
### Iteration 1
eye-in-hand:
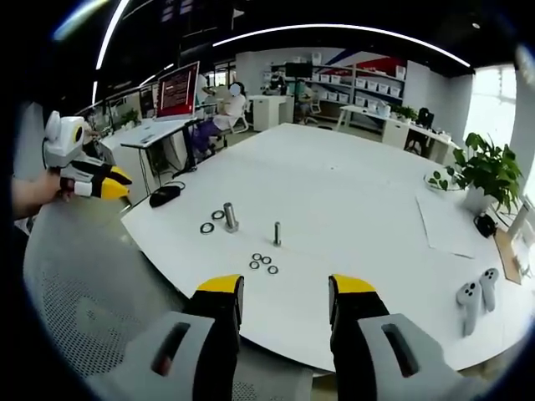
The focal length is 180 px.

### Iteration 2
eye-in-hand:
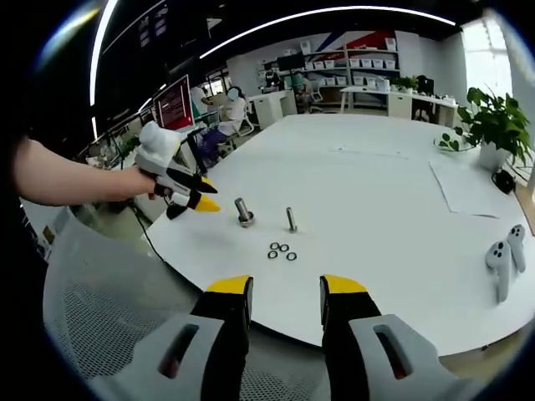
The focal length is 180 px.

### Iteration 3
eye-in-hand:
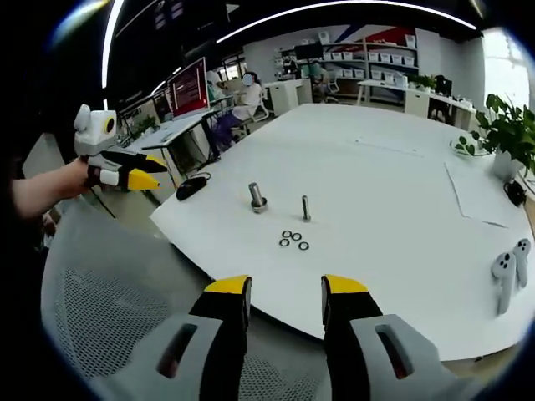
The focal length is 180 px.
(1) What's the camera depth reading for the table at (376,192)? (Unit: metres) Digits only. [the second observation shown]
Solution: 0.39
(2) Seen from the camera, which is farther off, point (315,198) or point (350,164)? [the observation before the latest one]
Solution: point (350,164)
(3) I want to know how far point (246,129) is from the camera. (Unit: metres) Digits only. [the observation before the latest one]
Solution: 2.37
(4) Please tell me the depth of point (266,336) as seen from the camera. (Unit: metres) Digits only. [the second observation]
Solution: 0.21
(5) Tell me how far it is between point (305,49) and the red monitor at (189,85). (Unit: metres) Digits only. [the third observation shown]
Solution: 3.68
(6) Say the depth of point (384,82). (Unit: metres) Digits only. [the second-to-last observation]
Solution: 2.16
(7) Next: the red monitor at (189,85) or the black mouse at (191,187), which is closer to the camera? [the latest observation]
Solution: black mouse
